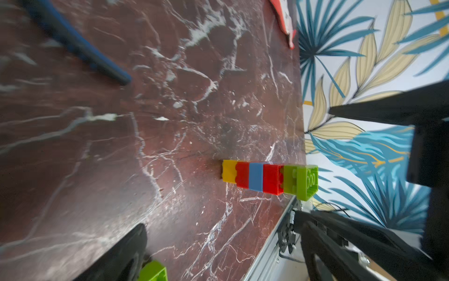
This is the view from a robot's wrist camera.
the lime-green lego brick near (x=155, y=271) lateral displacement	Left: 0.07 m
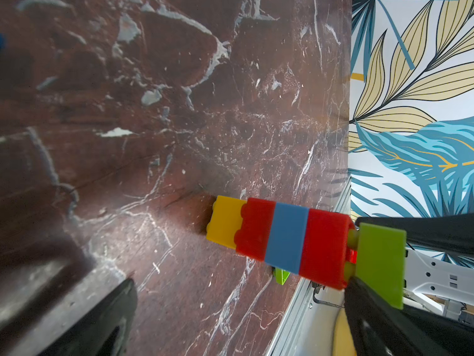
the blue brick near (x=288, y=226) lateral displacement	Right: 0.03 m
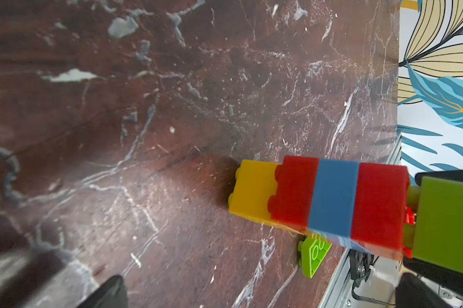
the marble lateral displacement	Left: 0.06 m
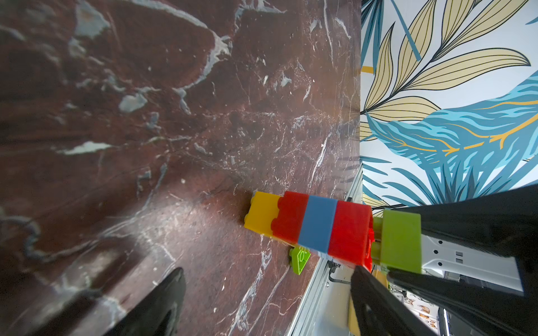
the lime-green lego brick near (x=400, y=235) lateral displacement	Right: 0.08 m
